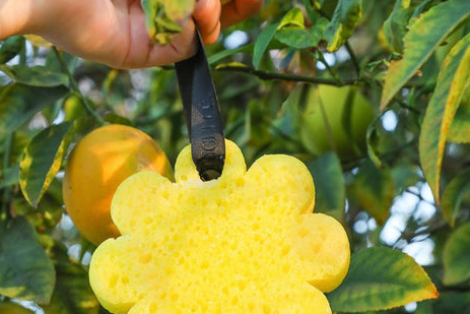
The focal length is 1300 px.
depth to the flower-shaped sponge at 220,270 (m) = 0.570
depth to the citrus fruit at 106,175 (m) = 0.719
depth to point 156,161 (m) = 0.728
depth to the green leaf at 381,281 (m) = 0.685
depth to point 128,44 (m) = 0.673
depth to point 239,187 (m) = 0.586
